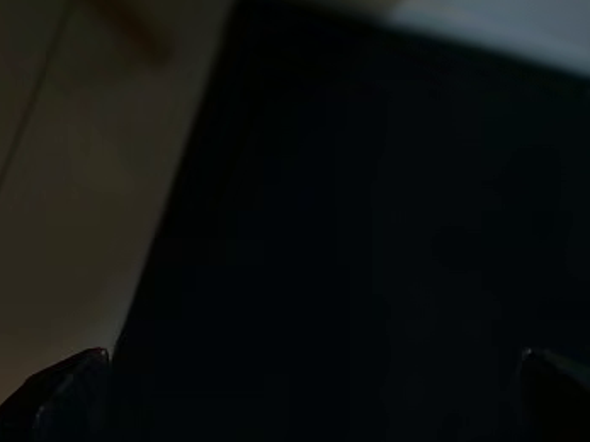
nearest pick (the point at (570, 36), the point at (58, 427)) = point at (58, 427)
line length the point at (111, 113) to the point at (68, 48) (inches) = 4.2
the point at (68, 48) z-depth (inches) = 32.9
Euclidean the point at (174, 240)–the point at (118, 85) (inches) = 7.9
the point at (118, 85) range from camera (inches) = 32.2
the point at (225, 19) camera range (inches) = 34.2
the point at (111, 113) z-depth (inches) = 31.6
